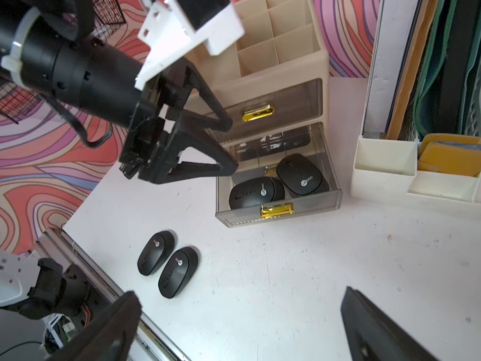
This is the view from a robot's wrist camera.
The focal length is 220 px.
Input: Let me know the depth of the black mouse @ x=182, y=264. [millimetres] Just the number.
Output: 444
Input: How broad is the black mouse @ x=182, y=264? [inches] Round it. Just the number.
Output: 2
